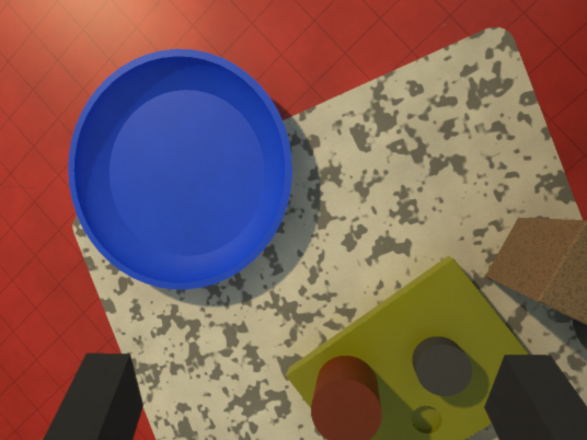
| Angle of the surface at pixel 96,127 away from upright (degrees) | 45 degrees |
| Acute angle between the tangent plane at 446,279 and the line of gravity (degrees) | 90 degrees |
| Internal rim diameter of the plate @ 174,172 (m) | 0.14 m |
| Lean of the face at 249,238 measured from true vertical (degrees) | 51 degrees |
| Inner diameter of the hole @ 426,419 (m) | 0.02 m |
